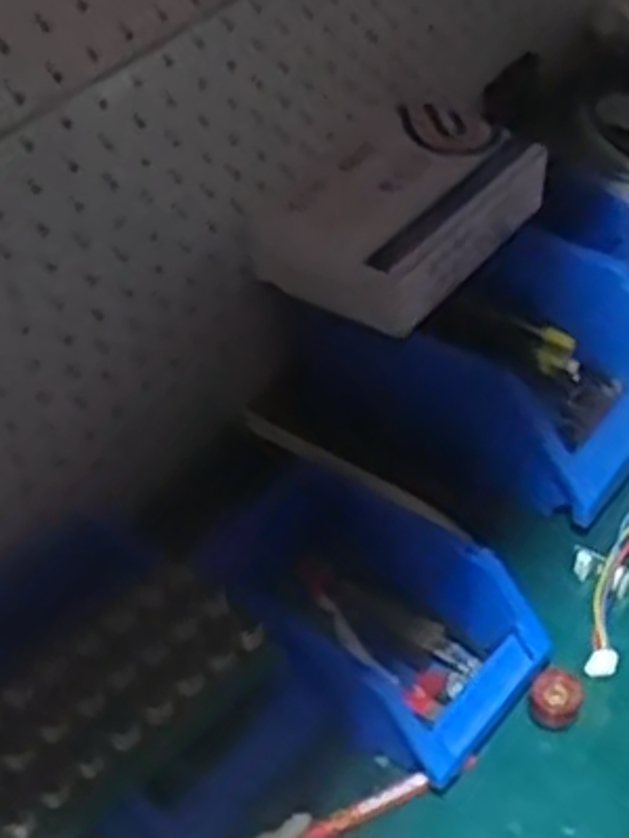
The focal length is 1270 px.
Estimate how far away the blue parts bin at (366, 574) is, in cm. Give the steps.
Endpoints: (276, 483), (499, 726)
Physical size: about 19.3 cm
Apparent size = sqrt((499 - 276)^2 + (726 - 483)^2) = 330 px
Depth = focal length * physical size / apparent size = 1270 * 19.3 / 330 = 74.3 cm
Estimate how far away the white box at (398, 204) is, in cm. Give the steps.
Endpoints: (302, 301), (491, 123)
Physical size: about 17.3 cm
Apparent size = sqrt((491 - 302)^2 + (301 - 123)^2) = 260 px
Depth = focal length * physical size / apparent size = 1270 * 17.3 / 260 = 84.5 cm
